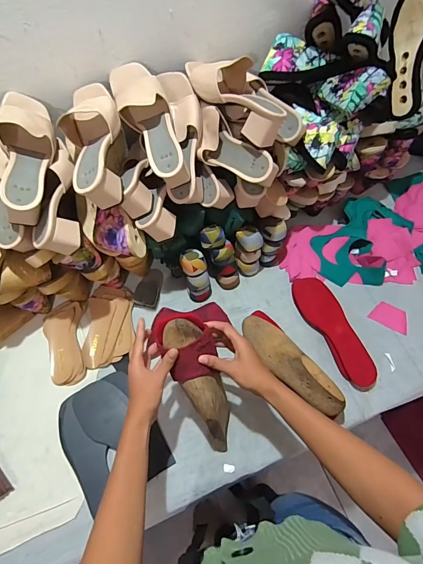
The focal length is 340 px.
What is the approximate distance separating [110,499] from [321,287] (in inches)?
21.92

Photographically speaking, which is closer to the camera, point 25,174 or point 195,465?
point 25,174

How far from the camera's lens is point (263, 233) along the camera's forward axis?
0.736 m

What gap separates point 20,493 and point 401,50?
112.5cm

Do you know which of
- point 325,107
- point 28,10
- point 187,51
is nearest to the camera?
point 28,10

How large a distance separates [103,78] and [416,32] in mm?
609

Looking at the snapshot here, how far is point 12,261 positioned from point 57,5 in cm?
41.4

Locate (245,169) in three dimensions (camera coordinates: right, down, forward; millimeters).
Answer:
(62, -204, 610)

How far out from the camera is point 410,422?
49.82 inches

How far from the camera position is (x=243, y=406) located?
0.654m

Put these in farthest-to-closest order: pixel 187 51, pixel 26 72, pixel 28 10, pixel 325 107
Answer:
pixel 325 107
pixel 187 51
pixel 26 72
pixel 28 10

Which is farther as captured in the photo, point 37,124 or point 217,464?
point 217,464

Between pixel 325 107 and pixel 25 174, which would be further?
pixel 325 107

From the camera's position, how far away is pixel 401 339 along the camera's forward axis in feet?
2.324

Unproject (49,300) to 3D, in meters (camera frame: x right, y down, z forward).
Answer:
(-0.364, 0.041, 0.756)

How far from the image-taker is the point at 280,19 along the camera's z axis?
660mm

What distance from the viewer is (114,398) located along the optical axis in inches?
25.95

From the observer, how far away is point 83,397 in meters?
0.646

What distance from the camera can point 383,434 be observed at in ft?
4.217

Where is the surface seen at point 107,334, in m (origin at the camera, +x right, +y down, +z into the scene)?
(-0.223, 0.112, 0.725)

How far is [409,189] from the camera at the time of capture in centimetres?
88.6

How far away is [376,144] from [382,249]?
0.756ft

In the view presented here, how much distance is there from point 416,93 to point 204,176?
0.440m
